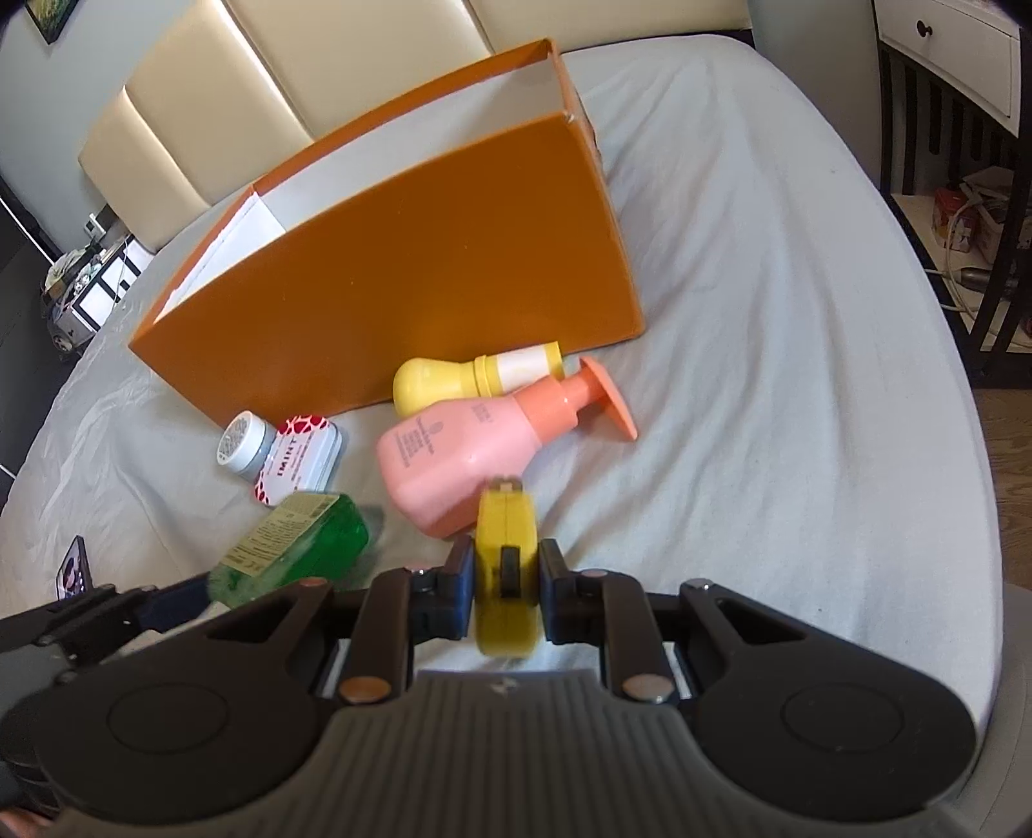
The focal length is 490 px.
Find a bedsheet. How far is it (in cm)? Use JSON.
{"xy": [807, 463], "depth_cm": 16.0}
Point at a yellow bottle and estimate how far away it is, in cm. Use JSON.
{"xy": [424, 382], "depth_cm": 21.4}
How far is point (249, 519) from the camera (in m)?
0.27
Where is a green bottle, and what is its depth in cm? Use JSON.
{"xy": [317, 534], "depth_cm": 16.3}
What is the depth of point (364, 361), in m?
0.24
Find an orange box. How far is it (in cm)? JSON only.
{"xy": [449, 225], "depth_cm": 17.3}
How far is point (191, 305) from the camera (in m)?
0.21
